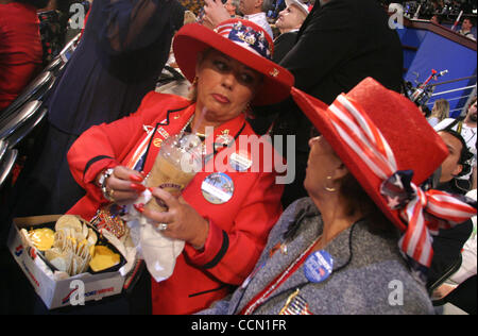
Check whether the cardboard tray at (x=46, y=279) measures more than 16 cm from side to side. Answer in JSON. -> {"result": true}
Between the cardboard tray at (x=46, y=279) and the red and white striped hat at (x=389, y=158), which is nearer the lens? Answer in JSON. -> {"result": "red and white striped hat"}
